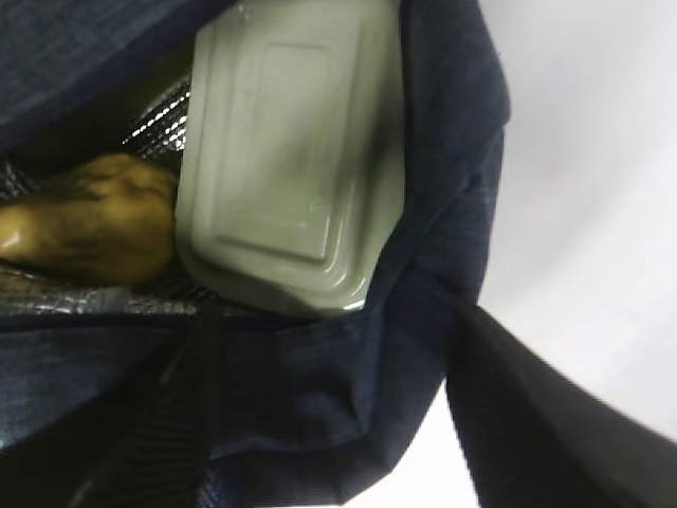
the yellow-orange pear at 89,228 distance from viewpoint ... 20 centimetres
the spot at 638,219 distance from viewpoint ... 28 centimetres
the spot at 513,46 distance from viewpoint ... 27 centimetres
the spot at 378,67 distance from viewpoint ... 19 centimetres
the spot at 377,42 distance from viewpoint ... 19 centimetres
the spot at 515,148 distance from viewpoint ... 27 centimetres
